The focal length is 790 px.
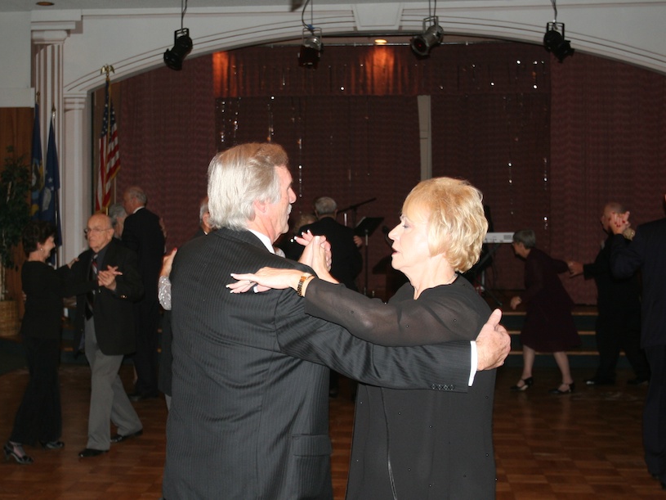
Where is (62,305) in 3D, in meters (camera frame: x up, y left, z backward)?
(-0.34, 1.68, -4.87)

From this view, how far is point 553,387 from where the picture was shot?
7096 millimetres

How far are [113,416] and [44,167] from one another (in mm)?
4440

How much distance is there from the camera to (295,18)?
28.7ft

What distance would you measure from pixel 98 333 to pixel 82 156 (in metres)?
4.87

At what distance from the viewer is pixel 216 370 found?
169 cm

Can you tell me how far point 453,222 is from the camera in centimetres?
185

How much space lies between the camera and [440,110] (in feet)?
38.6

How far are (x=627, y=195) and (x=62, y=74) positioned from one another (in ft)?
23.9

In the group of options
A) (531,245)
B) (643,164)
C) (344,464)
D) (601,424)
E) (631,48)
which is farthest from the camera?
(643,164)

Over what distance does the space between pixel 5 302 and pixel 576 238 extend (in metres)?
7.25

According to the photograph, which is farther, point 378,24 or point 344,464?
point 378,24

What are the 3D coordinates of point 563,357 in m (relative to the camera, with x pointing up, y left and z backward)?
(-0.91, -1.97, -6.74)

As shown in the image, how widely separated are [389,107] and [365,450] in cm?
1030

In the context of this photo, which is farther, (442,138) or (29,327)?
(442,138)

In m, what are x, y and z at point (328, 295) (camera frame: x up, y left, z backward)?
(-0.09, 0.01, -1.59)

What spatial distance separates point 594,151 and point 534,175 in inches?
50.7

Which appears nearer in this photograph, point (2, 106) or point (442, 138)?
point (2, 106)

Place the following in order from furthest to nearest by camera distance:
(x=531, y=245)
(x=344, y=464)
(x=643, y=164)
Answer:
(x=643, y=164)
(x=531, y=245)
(x=344, y=464)

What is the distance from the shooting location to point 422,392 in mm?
1803

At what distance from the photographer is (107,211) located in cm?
826

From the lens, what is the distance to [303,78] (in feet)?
37.2

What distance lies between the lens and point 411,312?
1662 millimetres
